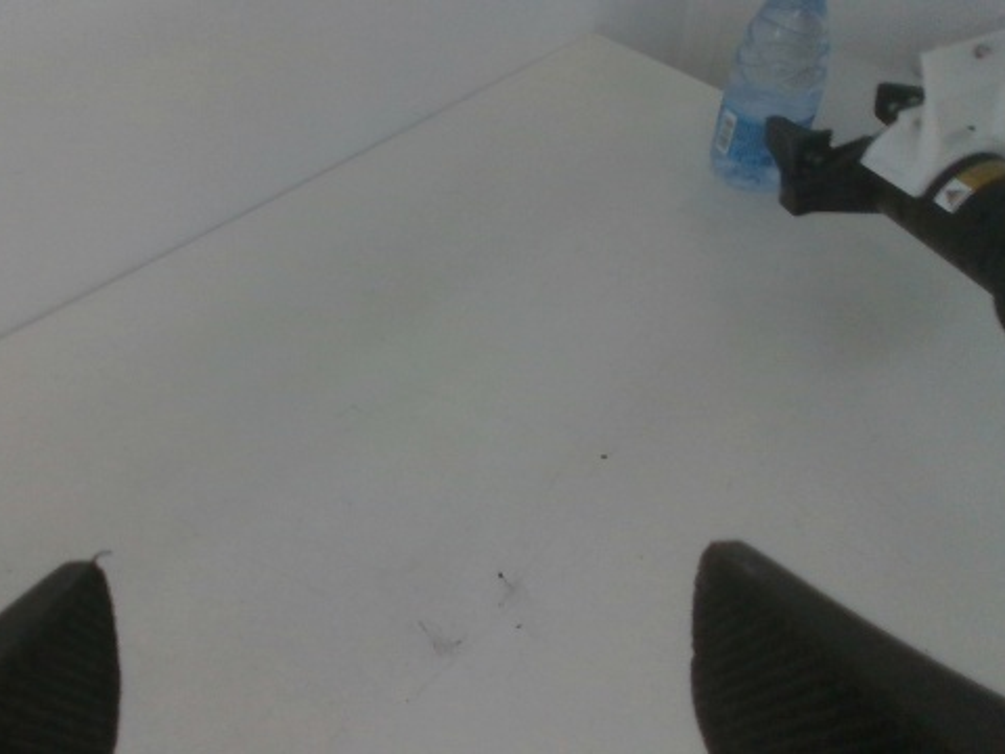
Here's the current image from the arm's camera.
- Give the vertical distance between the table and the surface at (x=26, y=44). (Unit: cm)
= 18.6
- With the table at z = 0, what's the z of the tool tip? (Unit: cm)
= 34.3
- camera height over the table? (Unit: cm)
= 45.2
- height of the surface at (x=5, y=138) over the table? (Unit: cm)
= 13.7
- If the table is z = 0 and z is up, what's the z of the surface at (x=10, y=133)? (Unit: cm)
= 13.8
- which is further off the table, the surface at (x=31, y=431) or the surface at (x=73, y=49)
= surface at (x=73, y=49)
